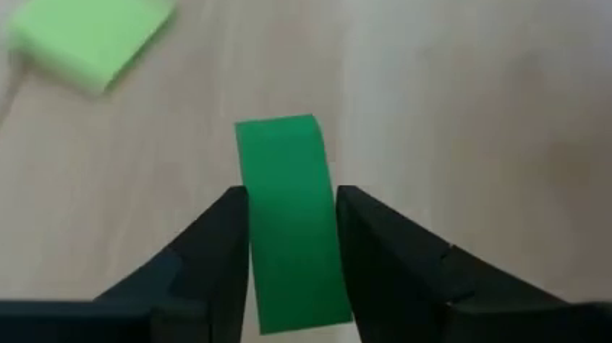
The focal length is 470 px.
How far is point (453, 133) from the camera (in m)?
0.255
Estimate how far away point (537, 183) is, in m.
0.237
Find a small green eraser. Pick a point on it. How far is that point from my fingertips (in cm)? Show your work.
Where the fingertips would meet: pixel (289, 203), depth ≈ 10.9 cm
Small green eraser: pixel (288, 220), depth ≈ 10.5 cm
Ahead = object depth - fingertip depth = 10.5 - 10.9 = -0.4 cm
Right of the fingertips ≈ -0.1 cm
Down from the fingertips ≈ 0.3 cm
Distance = sqrt(ahead^2 + right^2 + down^2) = sqrt((-0.4)^2 + (-0.1)^2 + 0.3^2) = 0.5 cm
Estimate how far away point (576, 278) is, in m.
0.209
